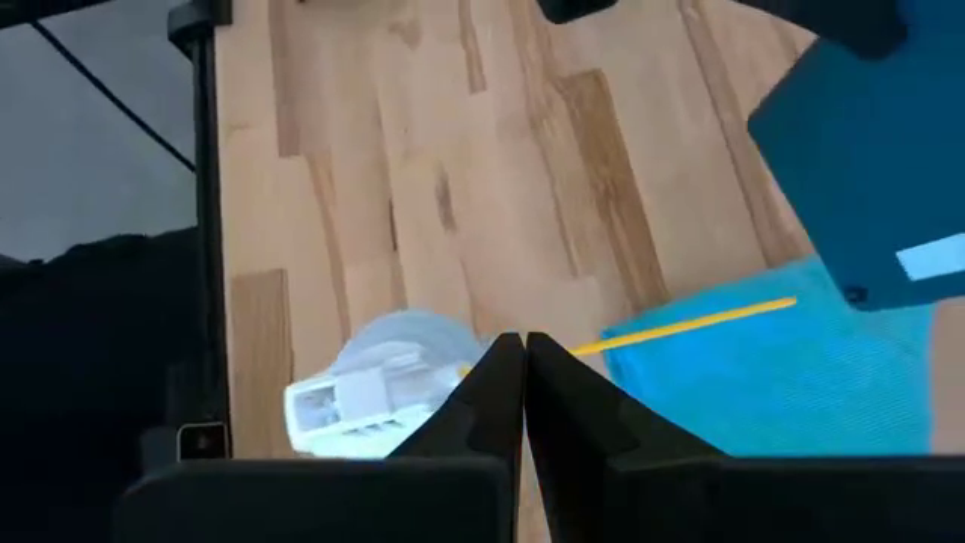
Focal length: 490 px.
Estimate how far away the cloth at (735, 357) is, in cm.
28.4
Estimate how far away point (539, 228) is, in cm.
33.7
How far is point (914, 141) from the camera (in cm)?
16.0
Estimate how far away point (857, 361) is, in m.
0.289
